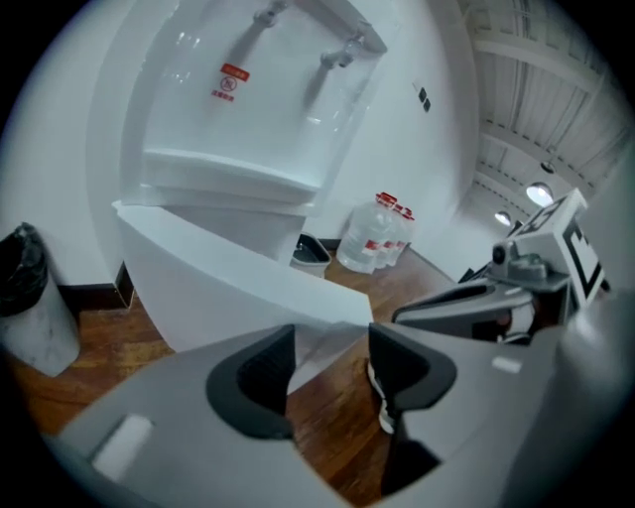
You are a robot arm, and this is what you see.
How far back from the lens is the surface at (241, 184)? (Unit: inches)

5.5 inches.

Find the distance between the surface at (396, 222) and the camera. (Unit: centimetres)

I'd say 87.3 centimetres.

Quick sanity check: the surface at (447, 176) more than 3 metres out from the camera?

No

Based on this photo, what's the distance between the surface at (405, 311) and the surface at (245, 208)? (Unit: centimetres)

That's roughly 20.5 centimetres.

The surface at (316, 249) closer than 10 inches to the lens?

No

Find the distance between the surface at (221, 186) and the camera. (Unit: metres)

Its depth is about 0.132 metres.

